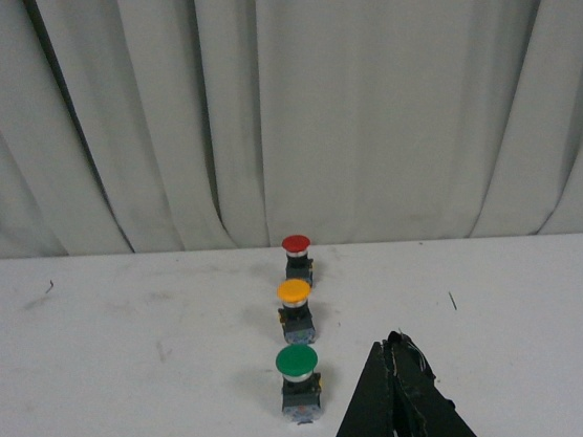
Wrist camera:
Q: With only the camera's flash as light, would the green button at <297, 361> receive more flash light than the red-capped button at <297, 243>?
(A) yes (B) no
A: (A) yes
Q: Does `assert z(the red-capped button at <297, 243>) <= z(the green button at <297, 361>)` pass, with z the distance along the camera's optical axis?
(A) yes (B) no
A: (B) no
